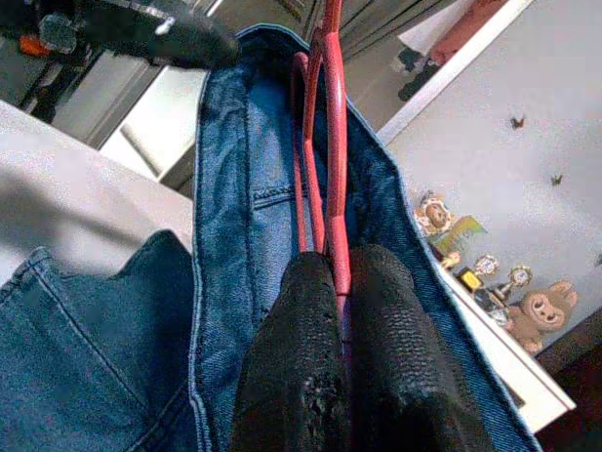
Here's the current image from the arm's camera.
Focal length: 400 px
farthest of the spot at (x=23, y=252) and the spot at (x=145, y=196): spot at (x=145, y=196)
the spot at (x=245, y=239) depth value (mm): 201
Euclidean distance the spot at (x=39, y=185) to the spot at (x=137, y=435) (mm): 243
measured depth of the spot at (x=414, y=251) (mm): 162
closest to lens, the spot at (x=137, y=435) or the spot at (x=459, y=279): spot at (x=137, y=435)
the spot at (x=39, y=185) depth (mm): 343
